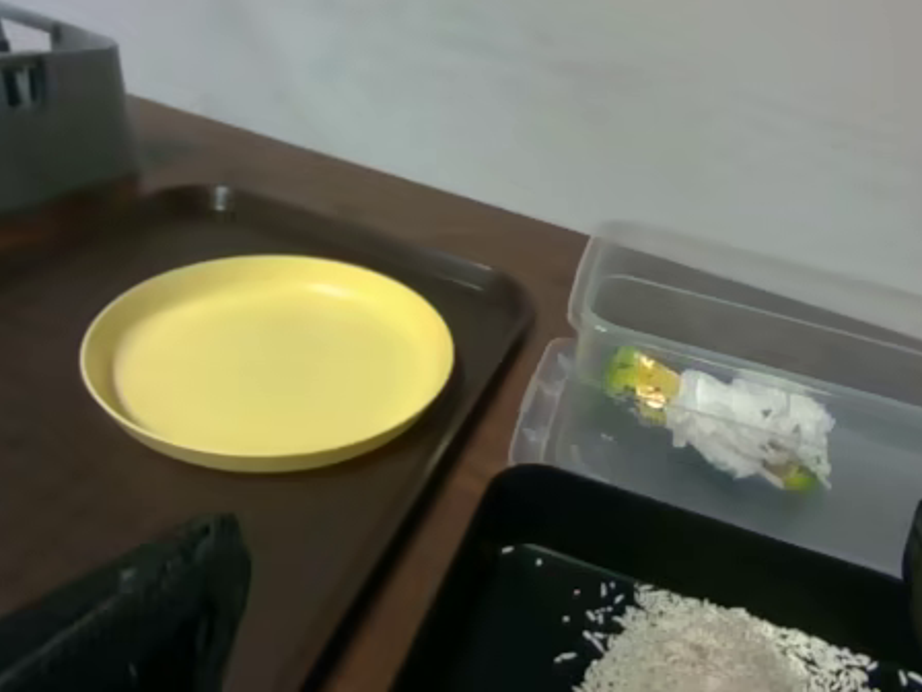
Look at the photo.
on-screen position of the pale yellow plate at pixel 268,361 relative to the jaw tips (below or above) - Above.
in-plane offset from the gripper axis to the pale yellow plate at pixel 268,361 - Left by 17 centimeters, down by 11 centimeters.
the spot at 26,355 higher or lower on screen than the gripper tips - Higher.
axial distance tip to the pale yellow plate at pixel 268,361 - 26 centimeters.
